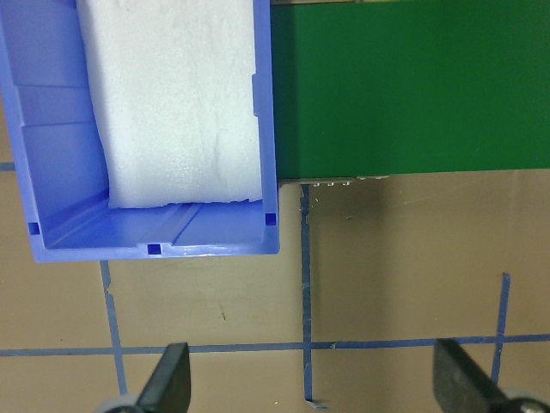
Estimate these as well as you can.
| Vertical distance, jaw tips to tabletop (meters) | 0.30 |
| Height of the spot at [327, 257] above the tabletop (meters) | 0.00 |
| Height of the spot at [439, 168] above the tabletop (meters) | 0.08 |
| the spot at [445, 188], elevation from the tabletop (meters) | 0.00 |
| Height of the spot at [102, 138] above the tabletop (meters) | 0.04 |
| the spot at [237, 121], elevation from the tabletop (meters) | 0.04 |
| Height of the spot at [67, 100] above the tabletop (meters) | 0.07 |
